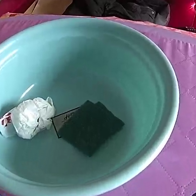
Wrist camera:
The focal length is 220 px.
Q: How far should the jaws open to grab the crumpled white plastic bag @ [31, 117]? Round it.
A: about 6 cm
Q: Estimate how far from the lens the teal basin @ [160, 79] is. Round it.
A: about 26 cm
